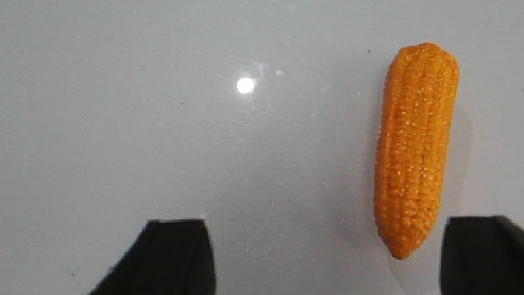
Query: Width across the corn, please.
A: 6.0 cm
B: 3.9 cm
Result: B
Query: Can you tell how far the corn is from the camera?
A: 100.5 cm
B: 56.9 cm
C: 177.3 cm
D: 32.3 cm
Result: D
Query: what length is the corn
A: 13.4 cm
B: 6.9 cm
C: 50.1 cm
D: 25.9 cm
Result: A
